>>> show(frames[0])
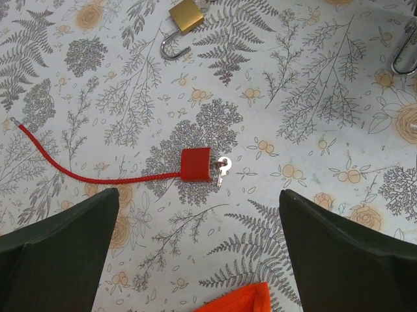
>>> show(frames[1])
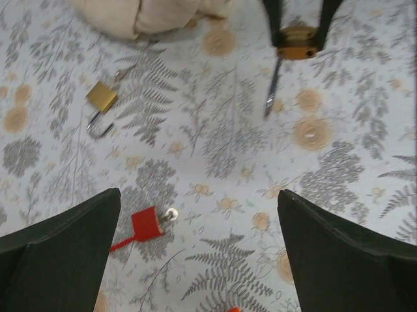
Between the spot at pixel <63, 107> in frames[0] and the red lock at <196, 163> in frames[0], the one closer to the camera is the red lock at <196, 163> in frames[0].
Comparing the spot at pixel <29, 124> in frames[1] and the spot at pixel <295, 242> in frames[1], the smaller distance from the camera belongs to the spot at pixel <295, 242> in frames[1].
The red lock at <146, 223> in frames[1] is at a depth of 31.4 centimetres.
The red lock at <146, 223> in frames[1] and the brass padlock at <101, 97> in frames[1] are 18.1 centimetres apart.
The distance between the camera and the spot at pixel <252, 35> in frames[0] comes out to 32.2 centimetres.
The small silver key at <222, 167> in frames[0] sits 29.6 centimetres from the camera.
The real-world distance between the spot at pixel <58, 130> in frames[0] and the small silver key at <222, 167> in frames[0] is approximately 21.7 centimetres.
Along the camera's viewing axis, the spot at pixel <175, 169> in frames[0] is 30.7 centimetres out.
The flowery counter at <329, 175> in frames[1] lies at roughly 31.1 centimetres from the camera.
